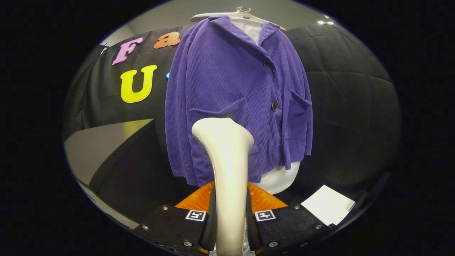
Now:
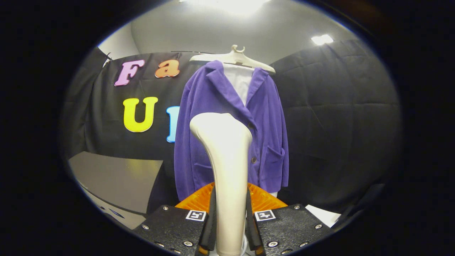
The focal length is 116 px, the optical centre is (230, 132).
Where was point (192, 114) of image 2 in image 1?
[192, 50]
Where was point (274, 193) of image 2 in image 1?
[296, 164]
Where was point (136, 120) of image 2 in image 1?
[134, 90]
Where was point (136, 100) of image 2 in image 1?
[134, 71]
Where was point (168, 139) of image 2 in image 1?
hidden
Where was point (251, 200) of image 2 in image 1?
on the gripper
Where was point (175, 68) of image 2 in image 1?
[175, 38]
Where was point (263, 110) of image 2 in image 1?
[280, 53]
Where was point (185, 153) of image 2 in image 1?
[179, 97]
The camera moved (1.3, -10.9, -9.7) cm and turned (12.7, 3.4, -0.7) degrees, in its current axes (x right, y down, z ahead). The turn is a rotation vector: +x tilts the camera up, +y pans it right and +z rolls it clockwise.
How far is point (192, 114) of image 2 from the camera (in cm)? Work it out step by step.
Same point in image 1: (192, 50)
Lens distortion: too large to triangulate
Depth by eye ≈ 32.5 cm
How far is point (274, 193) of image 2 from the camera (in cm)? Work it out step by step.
Same point in image 1: (296, 164)
Lens distortion: too large to triangulate
Depth by eye ≈ 42.6 cm
